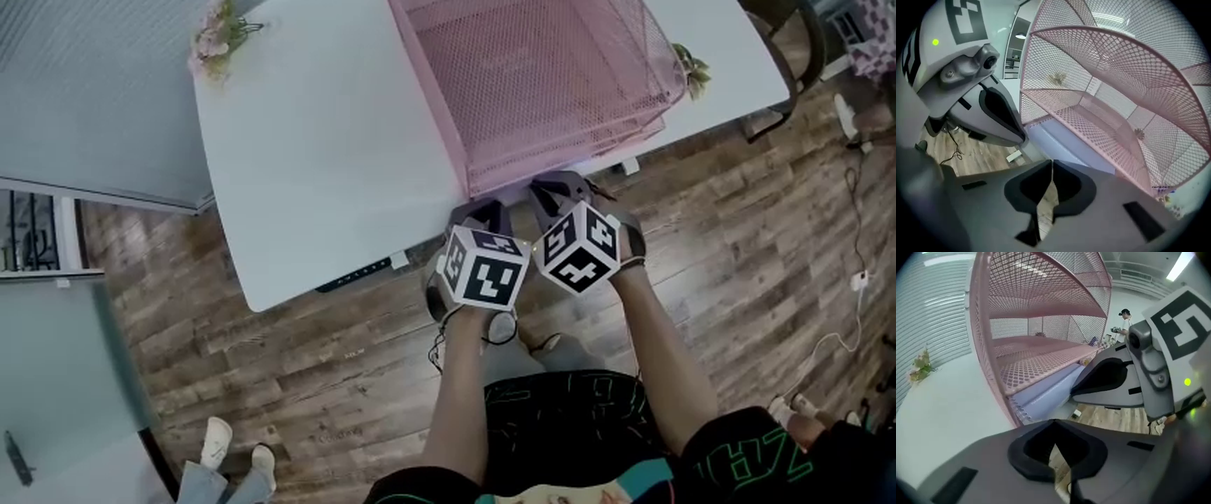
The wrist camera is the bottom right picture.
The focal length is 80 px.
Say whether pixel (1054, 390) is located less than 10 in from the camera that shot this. Yes.
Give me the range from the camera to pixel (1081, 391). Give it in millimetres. Around 125 mm.
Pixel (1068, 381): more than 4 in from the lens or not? Yes.
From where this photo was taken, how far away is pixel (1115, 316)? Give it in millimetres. Somewhere near 1845 mm.
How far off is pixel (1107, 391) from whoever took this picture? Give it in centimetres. 9.5 cm from the camera.
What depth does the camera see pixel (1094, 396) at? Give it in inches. 4.2 in, roughly.
